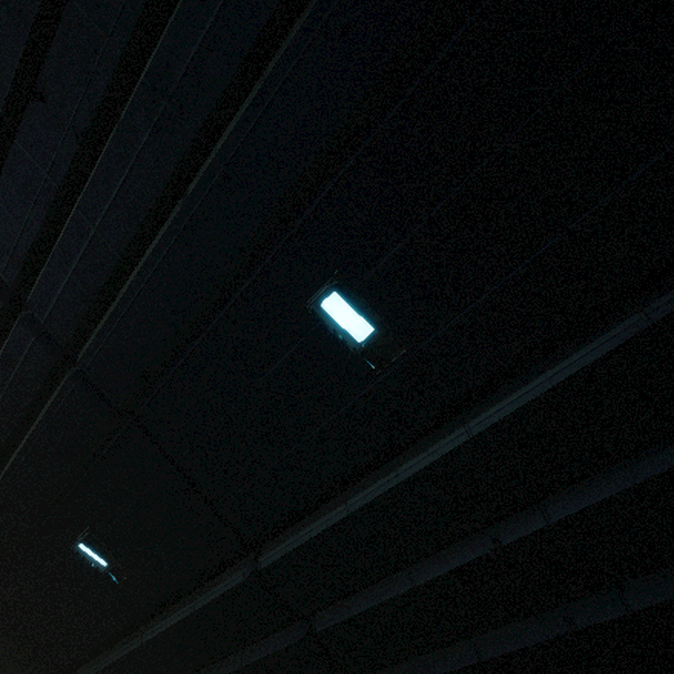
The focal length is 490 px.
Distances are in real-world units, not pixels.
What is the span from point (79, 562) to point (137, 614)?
47.4 inches

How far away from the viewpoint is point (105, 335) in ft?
17.2

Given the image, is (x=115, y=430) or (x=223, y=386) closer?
(x=223, y=386)

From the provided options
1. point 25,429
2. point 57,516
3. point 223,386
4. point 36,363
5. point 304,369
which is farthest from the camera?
point 57,516

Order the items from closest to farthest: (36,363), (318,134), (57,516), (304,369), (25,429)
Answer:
(318,134), (304,369), (36,363), (25,429), (57,516)

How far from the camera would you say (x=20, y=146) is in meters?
4.88

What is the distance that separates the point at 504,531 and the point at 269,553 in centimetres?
260

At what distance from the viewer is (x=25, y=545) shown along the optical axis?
7581 mm

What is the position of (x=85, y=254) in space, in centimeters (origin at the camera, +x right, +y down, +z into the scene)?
(-265, -85, 500)

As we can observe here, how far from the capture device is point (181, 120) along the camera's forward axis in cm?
417

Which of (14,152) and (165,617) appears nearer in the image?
(14,152)

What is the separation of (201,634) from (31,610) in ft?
13.8

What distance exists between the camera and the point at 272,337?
474 centimetres

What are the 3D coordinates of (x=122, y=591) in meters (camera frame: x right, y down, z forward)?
(-3.23, 3.81, 6.97)

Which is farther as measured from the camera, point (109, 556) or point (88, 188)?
point (109, 556)

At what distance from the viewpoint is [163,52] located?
4.06 meters

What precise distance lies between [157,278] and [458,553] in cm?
388

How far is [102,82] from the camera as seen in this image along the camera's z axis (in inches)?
171

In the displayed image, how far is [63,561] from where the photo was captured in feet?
24.0

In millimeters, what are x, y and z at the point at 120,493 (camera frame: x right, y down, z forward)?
(-2914, 2100, 6294)

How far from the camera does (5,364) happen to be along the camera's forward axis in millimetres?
6021

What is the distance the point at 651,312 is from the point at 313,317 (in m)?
2.56

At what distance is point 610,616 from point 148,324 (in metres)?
4.95
